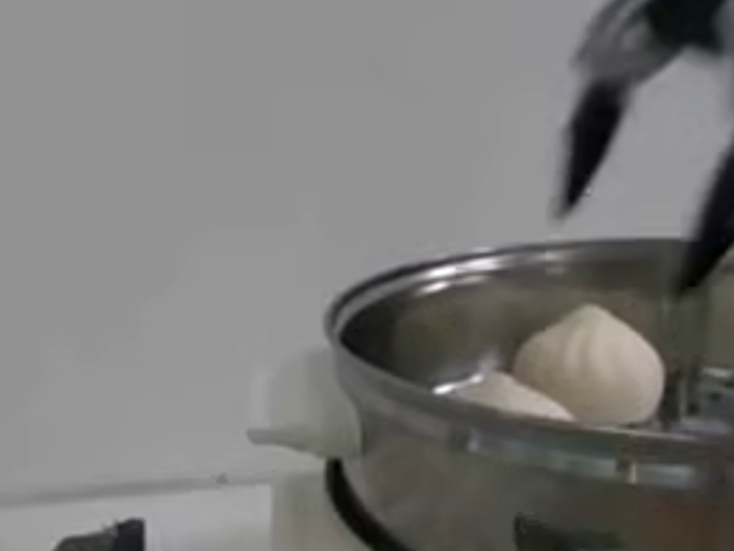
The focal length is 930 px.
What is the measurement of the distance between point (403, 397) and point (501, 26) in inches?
17.61

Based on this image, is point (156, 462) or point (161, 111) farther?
point (156, 462)

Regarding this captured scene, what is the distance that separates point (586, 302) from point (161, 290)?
332 millimetres

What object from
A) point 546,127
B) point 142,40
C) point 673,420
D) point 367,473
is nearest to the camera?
point 367,473

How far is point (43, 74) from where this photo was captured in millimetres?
652

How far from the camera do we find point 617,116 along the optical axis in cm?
41.9

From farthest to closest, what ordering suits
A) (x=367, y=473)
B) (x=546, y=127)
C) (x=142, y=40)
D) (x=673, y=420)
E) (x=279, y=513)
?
(x=546, y=127) > (x=142, y=40) > (x=673, y=420) > (x=279, y=513) > (x=367, y=473)

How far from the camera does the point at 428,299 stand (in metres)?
0.491

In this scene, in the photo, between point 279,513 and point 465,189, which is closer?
point 279,513

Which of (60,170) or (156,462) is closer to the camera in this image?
(60,170)

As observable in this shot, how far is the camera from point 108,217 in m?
0.682

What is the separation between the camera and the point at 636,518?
0.277 meters

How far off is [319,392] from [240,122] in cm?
35.4

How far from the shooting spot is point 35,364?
2.288 feet

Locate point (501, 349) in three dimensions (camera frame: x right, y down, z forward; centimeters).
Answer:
(7.2, 4.1, 50.8)

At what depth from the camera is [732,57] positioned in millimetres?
357

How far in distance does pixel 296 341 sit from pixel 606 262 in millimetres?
284

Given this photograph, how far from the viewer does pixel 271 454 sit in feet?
2.439

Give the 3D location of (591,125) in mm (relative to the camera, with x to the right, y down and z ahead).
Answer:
(98, -66, 422)

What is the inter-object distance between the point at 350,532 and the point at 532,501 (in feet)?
0.315

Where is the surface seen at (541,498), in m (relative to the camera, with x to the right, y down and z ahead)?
(0.053, 0.069, 0.289)

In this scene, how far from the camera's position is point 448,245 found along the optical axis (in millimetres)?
729

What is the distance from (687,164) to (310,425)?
0.490 meters
